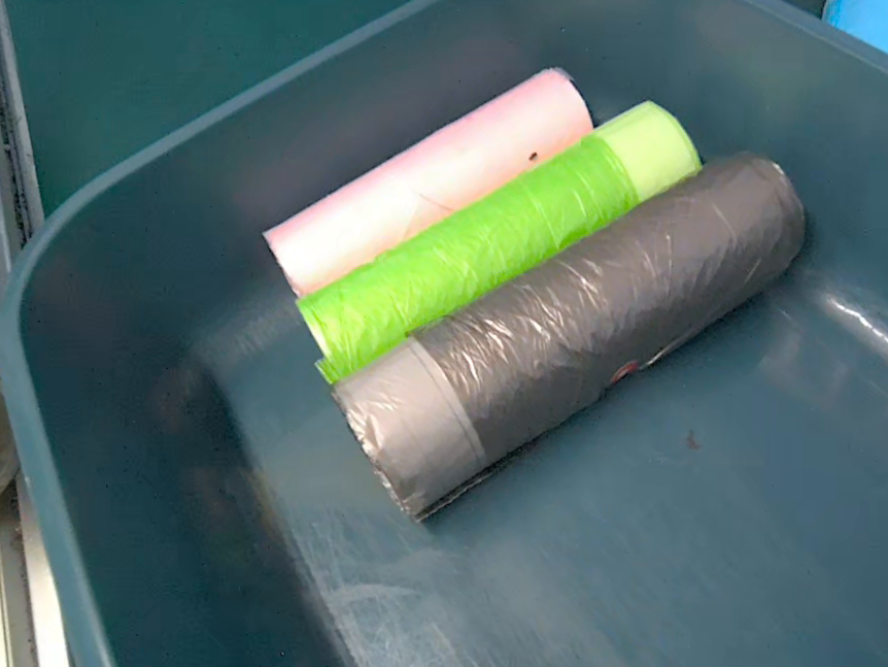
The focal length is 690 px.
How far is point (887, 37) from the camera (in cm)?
26.7
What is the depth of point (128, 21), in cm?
42.7
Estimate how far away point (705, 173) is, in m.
0.231
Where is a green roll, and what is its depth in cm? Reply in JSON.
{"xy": [634, 156], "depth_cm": 24.7}
